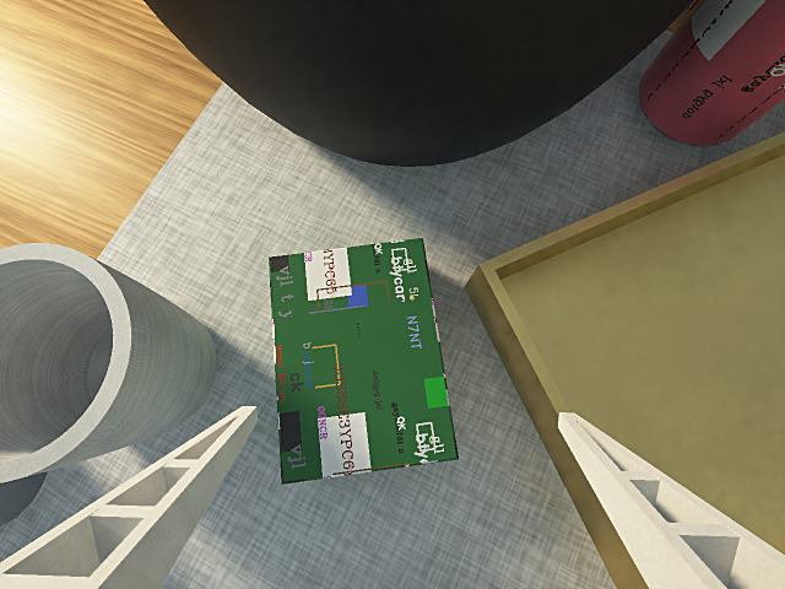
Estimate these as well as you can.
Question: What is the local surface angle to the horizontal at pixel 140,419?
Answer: around 86°

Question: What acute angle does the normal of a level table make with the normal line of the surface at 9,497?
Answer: around 86°

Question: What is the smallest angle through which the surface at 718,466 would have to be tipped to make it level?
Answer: around 0°

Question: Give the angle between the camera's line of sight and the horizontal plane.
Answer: around 76°

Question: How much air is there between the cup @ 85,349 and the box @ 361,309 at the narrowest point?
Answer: around 2.9 centimetres

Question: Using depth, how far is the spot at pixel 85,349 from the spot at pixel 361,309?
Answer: around 11.3 centimetres

